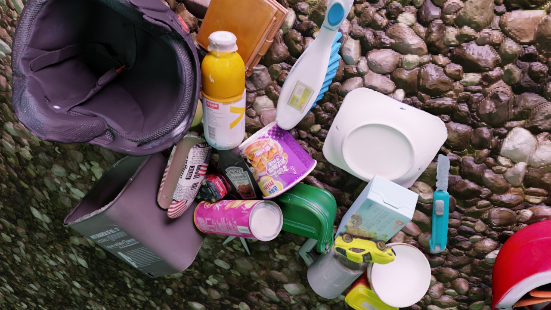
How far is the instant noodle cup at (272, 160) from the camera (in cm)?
66.2
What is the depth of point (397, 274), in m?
0.699
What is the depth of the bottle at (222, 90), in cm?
60.7
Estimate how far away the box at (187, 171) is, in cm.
72.2
